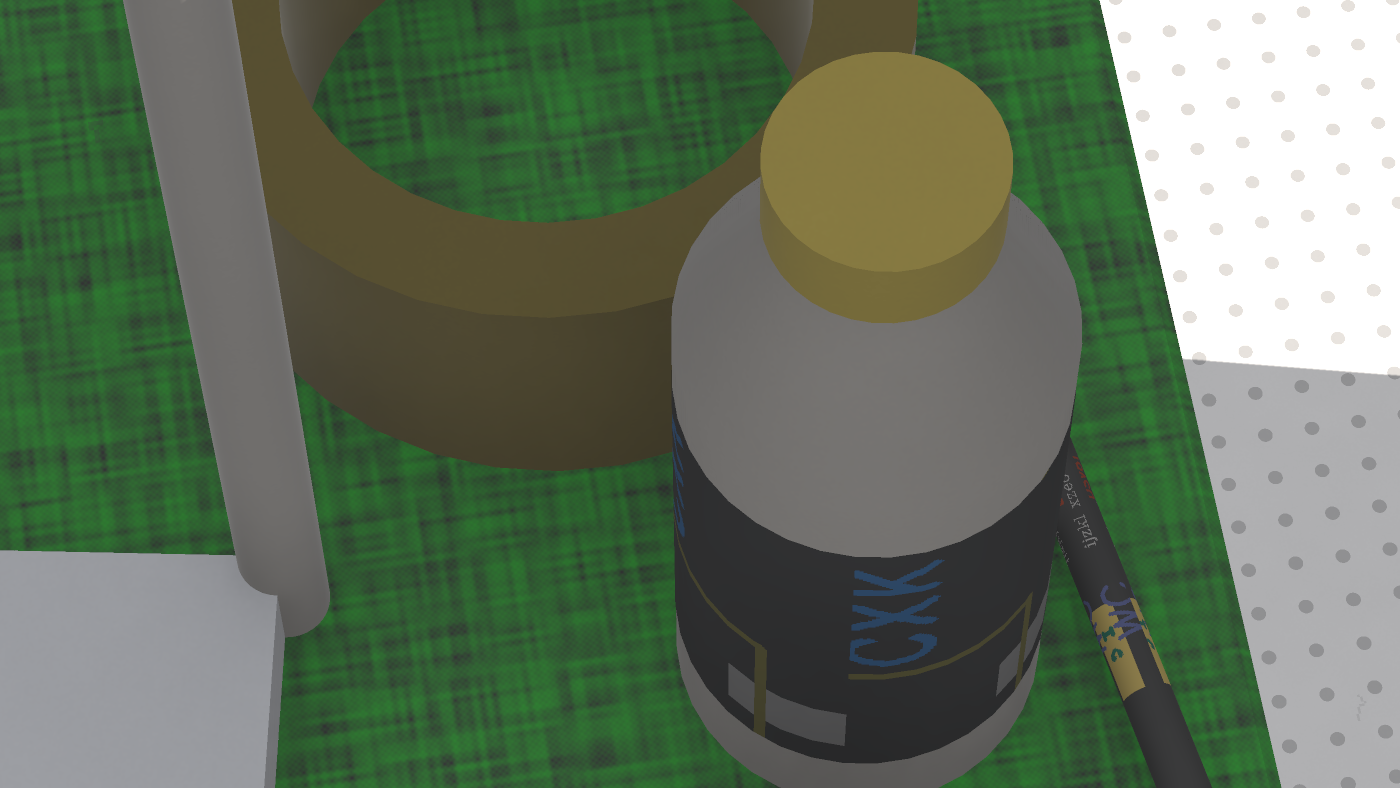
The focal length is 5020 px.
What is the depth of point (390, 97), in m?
0.76
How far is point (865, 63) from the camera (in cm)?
60.0
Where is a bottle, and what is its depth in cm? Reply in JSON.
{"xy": [870, 435], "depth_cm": 61.3}
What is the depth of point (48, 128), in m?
0.76
